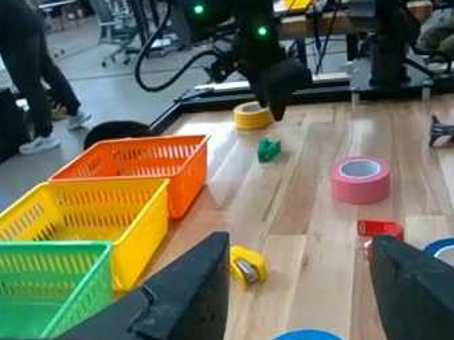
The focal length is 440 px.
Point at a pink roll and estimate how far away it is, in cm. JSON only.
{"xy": [361, 172], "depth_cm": 46.3}
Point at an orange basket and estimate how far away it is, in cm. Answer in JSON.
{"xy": [165, 156], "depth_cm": 53.7}
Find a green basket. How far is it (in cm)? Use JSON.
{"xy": [19, 289], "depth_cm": 36.7}
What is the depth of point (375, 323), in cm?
30.1
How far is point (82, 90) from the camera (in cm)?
489.1
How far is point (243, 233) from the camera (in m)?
0.425
